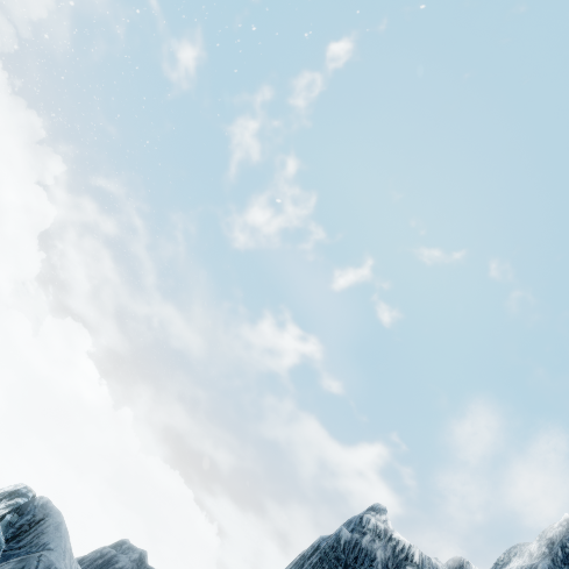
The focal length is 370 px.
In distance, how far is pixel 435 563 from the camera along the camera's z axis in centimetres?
2164

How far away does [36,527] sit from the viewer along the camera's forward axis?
638cm

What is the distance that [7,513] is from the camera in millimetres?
6146

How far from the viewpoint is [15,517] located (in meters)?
6.23

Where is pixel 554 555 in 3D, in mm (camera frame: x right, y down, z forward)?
(16712, 17191, 23465)

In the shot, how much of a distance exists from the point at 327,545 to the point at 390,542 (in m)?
4.15

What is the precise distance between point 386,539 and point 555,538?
12454mm

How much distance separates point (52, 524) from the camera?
263 inches

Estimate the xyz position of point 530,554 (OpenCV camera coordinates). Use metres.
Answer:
(17.11, 19.28, 26.29)

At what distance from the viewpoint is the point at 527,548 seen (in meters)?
27.2

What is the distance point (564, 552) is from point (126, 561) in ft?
117

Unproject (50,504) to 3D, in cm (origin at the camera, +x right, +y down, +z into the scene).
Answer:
(-499, 469, 710)

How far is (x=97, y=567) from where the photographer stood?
31.5 meters

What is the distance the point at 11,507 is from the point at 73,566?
6.16 ft

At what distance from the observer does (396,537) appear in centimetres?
2207

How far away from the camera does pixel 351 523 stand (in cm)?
2232
